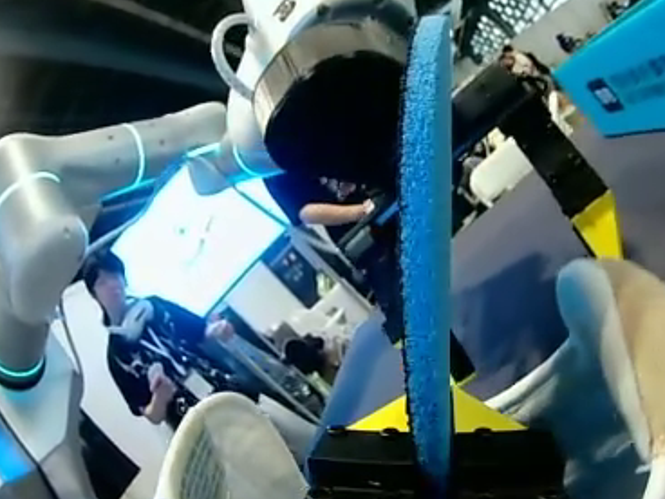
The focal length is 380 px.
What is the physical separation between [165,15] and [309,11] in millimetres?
5651

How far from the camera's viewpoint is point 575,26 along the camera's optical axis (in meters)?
5.07

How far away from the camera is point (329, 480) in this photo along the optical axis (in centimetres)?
7.6

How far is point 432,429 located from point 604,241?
0.10 m

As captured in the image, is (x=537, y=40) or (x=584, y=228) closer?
(x=584, y=228)

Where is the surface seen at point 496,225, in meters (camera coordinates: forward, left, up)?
(0.629, -0.288, 0.044)

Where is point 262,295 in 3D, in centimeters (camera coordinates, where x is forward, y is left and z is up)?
(434.6, 81.9, -51.9)

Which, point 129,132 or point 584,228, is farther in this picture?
point 129,132

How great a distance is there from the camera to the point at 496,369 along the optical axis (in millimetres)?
286

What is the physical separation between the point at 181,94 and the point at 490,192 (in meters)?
5.51

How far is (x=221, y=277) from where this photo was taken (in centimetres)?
191.1

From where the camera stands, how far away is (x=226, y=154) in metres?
0.61

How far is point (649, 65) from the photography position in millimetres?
257

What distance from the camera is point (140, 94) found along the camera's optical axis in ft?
15.63

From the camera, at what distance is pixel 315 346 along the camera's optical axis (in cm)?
384.7

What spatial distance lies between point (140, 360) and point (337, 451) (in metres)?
1.76

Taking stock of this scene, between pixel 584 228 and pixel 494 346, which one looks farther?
pixel 494 346

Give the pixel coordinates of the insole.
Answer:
[425,223]
